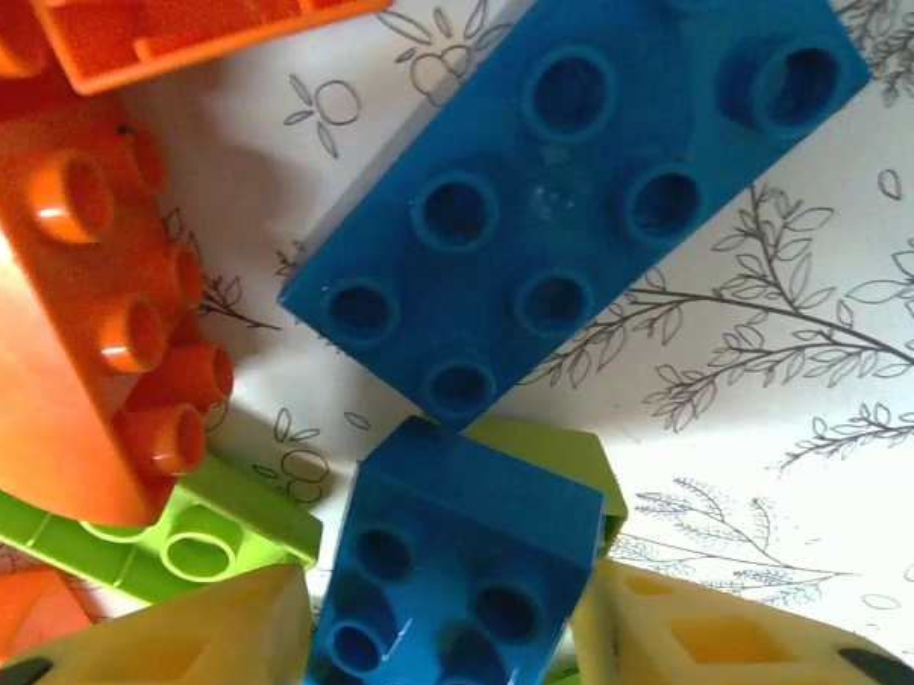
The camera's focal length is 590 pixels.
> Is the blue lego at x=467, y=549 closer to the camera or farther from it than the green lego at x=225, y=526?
closer
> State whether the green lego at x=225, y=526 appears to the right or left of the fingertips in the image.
left
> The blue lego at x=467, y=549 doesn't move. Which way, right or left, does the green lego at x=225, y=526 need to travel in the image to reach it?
right
